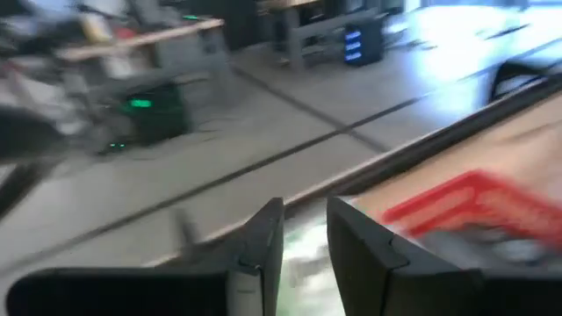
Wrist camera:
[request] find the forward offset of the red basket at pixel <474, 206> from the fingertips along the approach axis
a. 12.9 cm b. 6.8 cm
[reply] a.
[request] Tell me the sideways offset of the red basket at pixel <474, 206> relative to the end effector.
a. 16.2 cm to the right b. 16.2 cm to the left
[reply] a.
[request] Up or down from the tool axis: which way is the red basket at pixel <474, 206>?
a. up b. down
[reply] b.
